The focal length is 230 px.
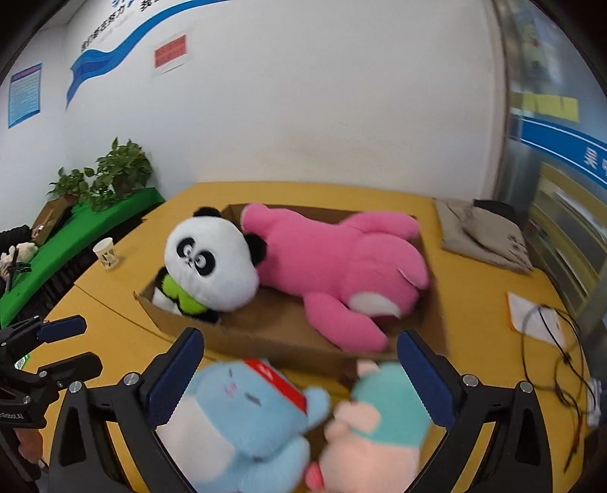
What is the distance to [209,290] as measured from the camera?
302mm

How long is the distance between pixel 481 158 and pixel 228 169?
107.5 cm

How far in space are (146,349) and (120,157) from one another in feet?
3.740

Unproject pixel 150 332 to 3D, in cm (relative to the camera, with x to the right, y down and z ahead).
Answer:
(-26.6, 12.6, 33.9)

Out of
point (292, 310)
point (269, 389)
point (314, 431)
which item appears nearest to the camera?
point (269, 389)

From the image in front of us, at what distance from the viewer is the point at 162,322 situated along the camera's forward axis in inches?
12.06

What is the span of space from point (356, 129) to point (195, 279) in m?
0.750

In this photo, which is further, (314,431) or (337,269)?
(337,269)

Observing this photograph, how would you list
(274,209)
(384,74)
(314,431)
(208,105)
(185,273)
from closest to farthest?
(314,431)
(185,273)
(274,209)
(384,74)
(208,105)

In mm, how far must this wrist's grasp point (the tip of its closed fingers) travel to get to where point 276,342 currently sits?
127

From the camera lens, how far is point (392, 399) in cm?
17.0

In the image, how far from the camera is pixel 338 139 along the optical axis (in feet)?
2.532

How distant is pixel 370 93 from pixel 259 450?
0.941m

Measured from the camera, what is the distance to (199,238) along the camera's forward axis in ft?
1.003

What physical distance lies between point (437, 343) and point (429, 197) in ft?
2.375

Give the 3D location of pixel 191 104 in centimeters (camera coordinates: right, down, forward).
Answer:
(-49.2, -71.7, 79.1)

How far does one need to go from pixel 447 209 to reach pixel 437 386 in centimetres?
73.3

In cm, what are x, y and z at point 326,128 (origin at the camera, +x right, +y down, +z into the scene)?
(9.9, -49.5, 75.7)

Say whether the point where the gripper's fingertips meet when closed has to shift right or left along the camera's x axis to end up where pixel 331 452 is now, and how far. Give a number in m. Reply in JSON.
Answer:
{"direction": "right", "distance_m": 0.026}

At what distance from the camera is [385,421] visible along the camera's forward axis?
0.156 m

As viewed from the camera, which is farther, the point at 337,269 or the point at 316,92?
the point at 316,92

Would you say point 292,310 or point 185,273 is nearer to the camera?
point 185,273

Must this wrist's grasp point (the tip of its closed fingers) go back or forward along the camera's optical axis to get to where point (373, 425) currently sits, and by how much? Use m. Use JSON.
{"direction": "forward", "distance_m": 0.027}

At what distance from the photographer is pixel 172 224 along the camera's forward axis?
0.670m

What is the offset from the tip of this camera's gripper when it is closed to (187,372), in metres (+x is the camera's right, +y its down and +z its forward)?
(-0.051, 0.013, -0.042)

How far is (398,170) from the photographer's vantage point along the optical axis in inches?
30.52

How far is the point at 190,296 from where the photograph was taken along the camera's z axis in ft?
1.018
